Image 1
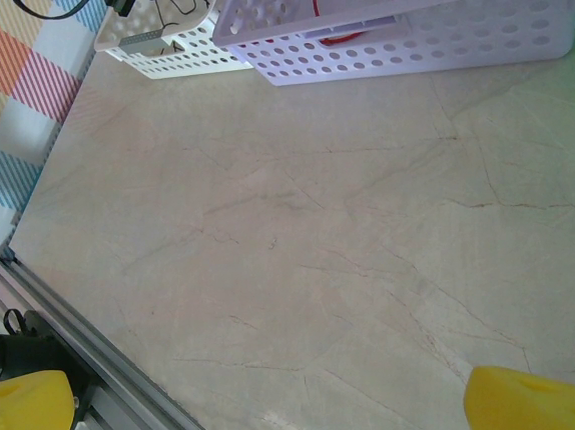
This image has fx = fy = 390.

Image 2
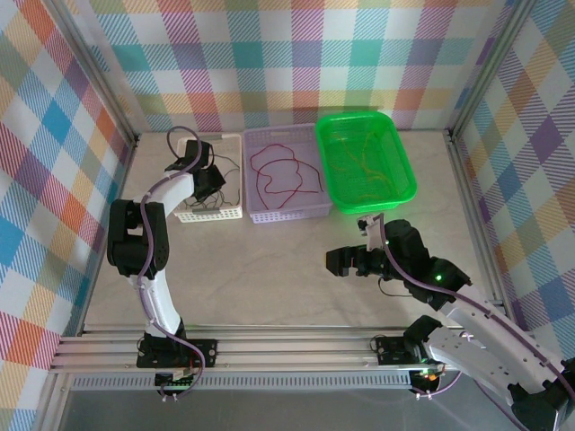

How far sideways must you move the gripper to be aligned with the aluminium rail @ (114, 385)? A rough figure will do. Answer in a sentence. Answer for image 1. For the fingers to line up with the aluminium rail @ (114, 385), the hand should shift 0.15 metres left.
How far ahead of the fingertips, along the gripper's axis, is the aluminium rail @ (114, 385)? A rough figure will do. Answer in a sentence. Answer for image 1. The gripper's remaining advance to be level with the aluminium rail @ (114, 385) is 0.23 metres.
